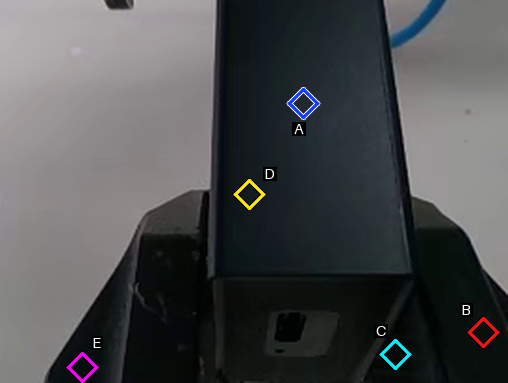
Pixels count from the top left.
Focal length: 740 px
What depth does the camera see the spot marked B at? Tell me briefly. Somewhere near 2.7in.
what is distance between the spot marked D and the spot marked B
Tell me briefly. Somewhere around 1.0in.
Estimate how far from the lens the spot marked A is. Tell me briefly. Somewhere near 2.9in.
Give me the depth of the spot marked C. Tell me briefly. Depth: 3.1in.
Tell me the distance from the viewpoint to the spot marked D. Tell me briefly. 2.7in.
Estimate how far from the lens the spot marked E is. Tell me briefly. 2.6in.
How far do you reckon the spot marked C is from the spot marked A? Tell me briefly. Best guess: 1.1in.
